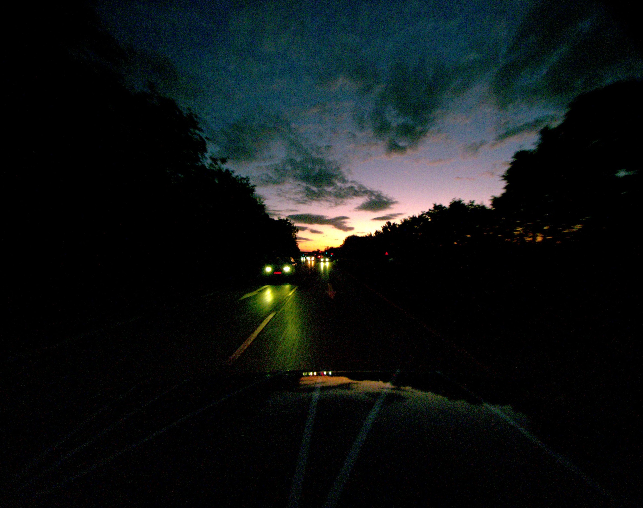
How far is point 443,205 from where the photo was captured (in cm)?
3424

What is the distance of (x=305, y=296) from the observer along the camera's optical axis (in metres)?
9.77

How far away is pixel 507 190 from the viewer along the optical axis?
20752mm

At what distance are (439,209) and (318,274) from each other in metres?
23.9

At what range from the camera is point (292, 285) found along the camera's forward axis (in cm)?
1333

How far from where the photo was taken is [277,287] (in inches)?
505

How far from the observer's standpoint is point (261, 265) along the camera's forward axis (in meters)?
39.8

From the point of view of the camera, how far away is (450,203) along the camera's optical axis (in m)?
31.9

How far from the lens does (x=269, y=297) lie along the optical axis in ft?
31.4

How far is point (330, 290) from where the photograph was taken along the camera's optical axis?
36.4 feet

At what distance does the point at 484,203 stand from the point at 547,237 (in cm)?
685

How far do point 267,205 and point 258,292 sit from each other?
95.9 feet

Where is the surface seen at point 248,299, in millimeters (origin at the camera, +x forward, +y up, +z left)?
(9276, -1768, 3062)

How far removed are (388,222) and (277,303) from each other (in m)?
55.8

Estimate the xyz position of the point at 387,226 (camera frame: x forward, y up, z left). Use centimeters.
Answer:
(5969, 801, -1707)

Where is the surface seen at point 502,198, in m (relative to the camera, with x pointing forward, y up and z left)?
(19.92, 5.14, -15.90)
